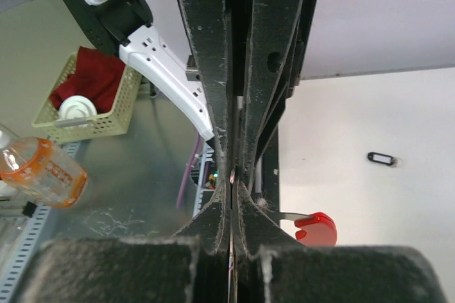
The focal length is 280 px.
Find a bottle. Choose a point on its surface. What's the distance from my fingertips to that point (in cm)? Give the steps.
Where the fingertips would meet: pixel (231, 185), depth ≈ 14.9 cm
Bottle: pixel (38, 168), depth ≈ 50.0 cm
Forward = object depth − fingertip depth = 50.0 − 14.9 = 35.1 cm
Right of the fingertips ≈ -35.6 cm
Down from the fingertips ≈ 0.9 cm
Total distance = √(forward² + right² + down²) = √(35.1² + (-35.6)² + 0.9²) = 50.0 cm
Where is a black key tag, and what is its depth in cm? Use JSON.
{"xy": [386, 160], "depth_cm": 52.5}
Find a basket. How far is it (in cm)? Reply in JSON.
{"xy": [106, 124], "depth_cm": 65.8}
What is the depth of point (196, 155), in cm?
61.1
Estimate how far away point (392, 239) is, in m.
0.45
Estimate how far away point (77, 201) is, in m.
0.59
